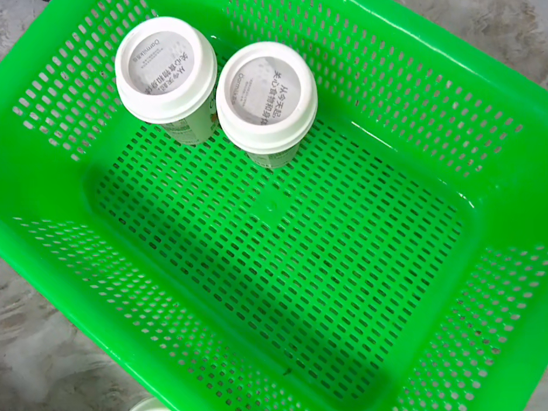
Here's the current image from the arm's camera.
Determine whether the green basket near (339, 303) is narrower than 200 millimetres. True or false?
False.
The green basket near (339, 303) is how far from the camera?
0.311 metres.
